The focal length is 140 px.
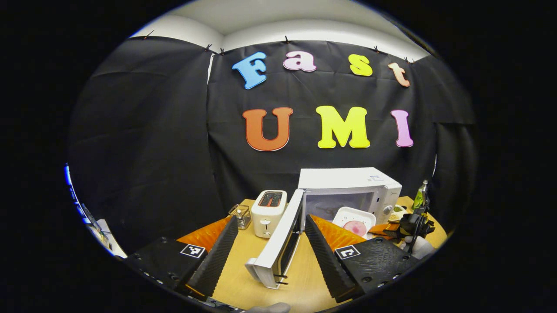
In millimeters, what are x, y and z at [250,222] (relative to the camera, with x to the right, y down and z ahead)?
(-120, 329, 559)

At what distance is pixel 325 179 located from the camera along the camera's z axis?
49.4 centimetres

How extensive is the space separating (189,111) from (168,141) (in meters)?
0.245

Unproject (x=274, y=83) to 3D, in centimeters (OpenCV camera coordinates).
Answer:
(-2.0, -53.2, 75.4)

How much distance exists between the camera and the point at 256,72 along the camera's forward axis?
75.1 cm

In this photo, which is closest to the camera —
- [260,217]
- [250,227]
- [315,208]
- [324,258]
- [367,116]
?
[324,258]

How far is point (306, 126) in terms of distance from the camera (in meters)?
0.765

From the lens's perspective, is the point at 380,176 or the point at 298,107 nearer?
the point at 380,176

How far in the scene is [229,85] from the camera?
781mm

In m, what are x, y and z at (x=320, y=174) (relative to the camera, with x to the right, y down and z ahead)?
(0.177, 0.077, 0.555)

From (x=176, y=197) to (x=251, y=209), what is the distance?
0.515 meters

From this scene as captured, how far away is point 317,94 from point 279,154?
0.477 metres

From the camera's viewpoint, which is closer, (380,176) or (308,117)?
(380,176)

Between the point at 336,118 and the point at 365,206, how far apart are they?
22.40 inches

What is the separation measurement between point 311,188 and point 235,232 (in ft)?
1.119

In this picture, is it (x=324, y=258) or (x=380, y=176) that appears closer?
(x=324, y=258)

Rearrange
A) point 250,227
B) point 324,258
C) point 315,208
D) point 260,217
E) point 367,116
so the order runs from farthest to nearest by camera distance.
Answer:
point 367,116 → point 315,208 → point 250,227 → point 260,217 → point 324,258

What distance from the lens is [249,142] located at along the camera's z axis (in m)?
0.803

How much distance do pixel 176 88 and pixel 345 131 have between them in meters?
1.067

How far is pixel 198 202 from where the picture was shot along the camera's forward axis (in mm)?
731

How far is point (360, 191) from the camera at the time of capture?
400 millimetres

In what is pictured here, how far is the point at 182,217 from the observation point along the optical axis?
0.625m

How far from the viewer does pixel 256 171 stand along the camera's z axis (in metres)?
0.812
